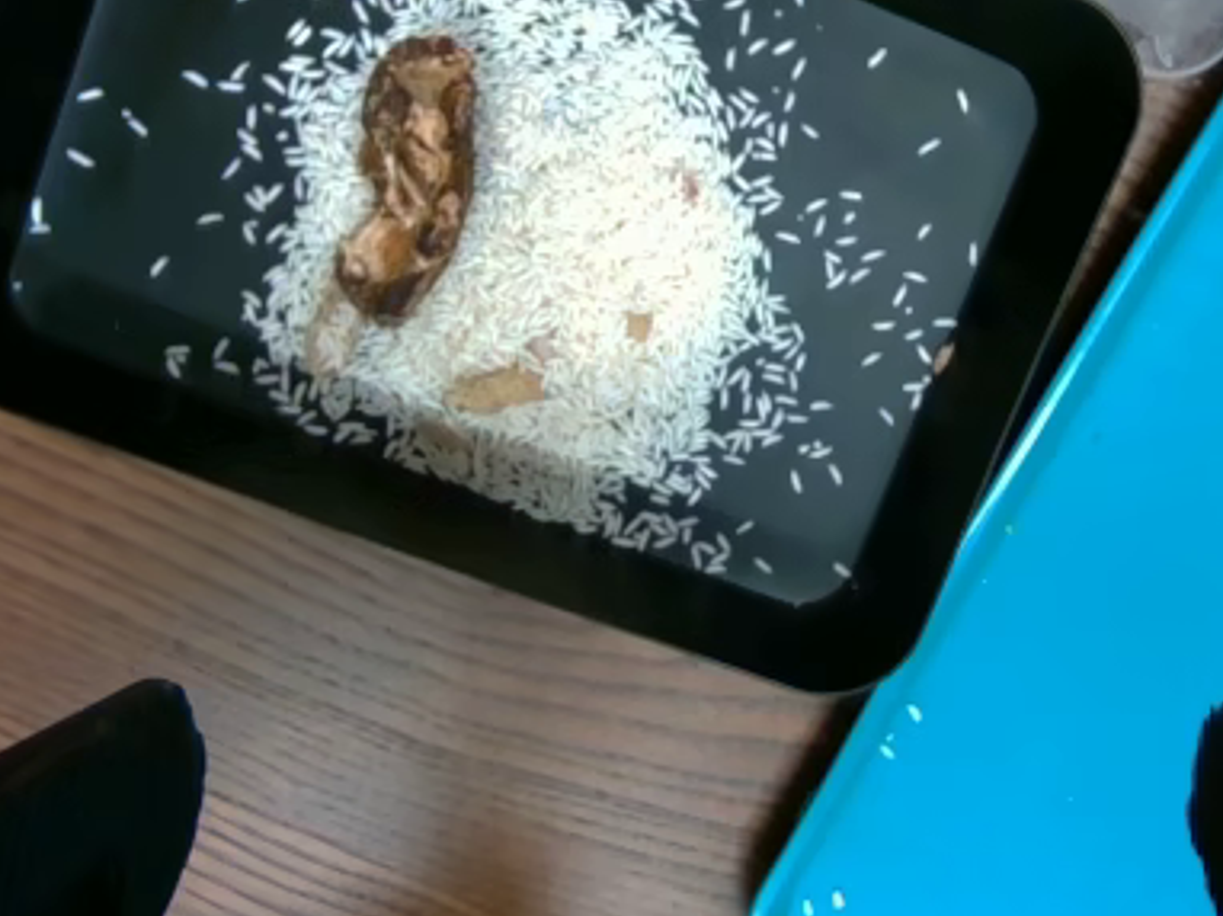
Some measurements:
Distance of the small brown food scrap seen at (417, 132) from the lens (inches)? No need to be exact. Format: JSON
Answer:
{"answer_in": 10}
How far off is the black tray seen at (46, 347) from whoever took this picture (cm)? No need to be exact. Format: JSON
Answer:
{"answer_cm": 28}
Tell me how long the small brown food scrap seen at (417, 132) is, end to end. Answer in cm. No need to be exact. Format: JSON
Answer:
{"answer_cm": 7}
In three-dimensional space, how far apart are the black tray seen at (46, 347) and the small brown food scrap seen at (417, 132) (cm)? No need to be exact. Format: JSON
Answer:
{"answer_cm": 12}
